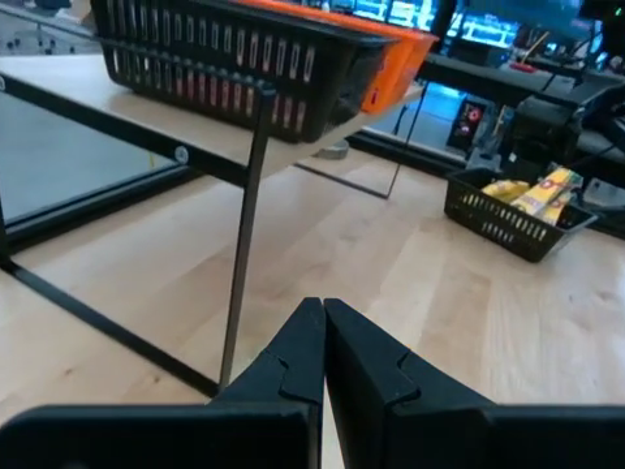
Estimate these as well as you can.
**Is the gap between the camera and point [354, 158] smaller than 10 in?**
No.

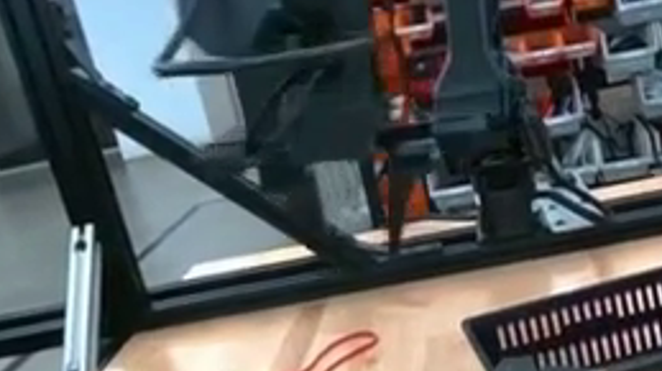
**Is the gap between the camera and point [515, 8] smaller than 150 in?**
Yes.

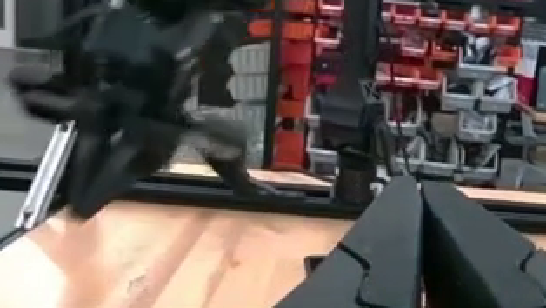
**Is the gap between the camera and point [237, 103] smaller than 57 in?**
No.

